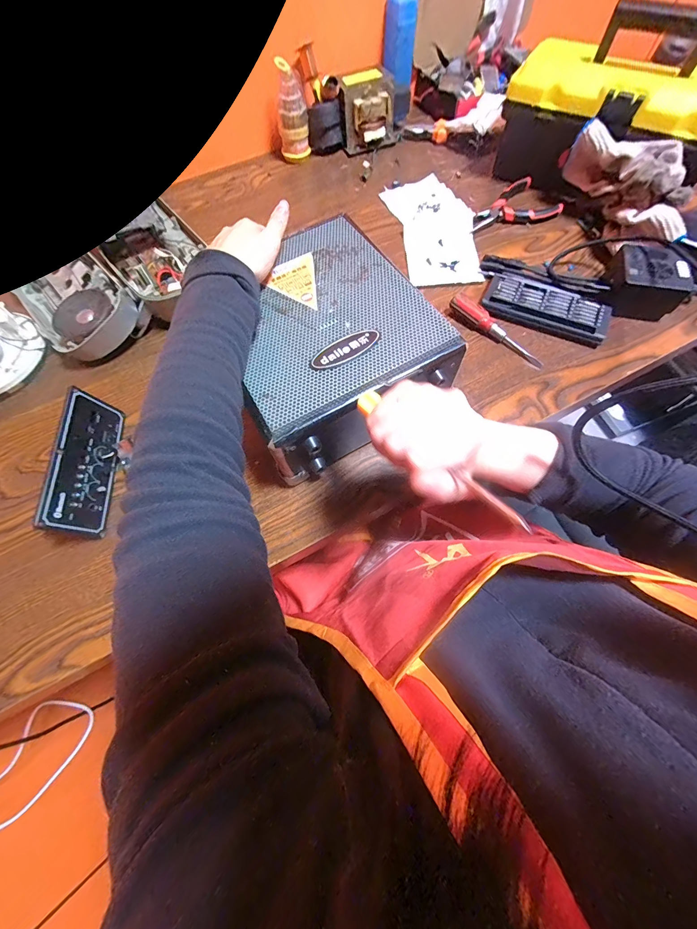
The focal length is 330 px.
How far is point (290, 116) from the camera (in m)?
0.536
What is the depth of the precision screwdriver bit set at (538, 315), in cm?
44.7
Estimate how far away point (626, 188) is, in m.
0.421
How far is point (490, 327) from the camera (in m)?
0.425
